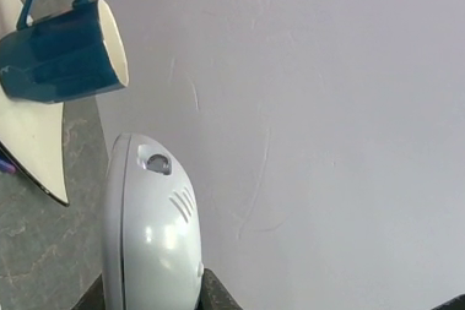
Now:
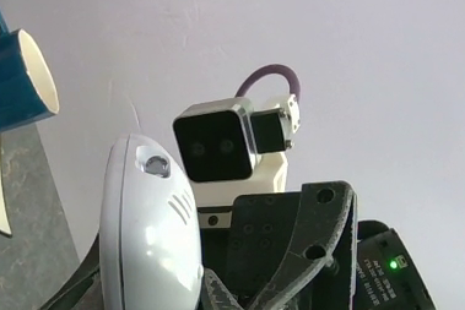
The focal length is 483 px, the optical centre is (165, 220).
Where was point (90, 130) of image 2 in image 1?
[148, 107]
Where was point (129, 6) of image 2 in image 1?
out of view
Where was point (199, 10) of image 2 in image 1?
out of view
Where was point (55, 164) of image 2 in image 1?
[110, 138]
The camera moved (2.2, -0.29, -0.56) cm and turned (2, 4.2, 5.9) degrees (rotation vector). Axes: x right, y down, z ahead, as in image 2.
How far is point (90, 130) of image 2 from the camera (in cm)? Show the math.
Same point in image 1: (148, 107)
Lens distortion: small
Without the rotation = (148, 107) rotated by (-2, -4.2, -5.9) degrees = (102, 128)
Parallax in x = 102 - 90 = 12 px
Pixels from centre = 102 - 165 = -63 px
Depth = (focal length * move right - pixels from centre * move ahead) / parallax = (483 * 2.2 - (-63) * (-0.56)) / 12 = (1062.6 - 35.28) / 12 = 1027.32 / 12 = 85.6 cm
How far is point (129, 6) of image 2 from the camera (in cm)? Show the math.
Same point in image 1: out of view, so can't triangulate
Depth by eye ~ 83.9 cm
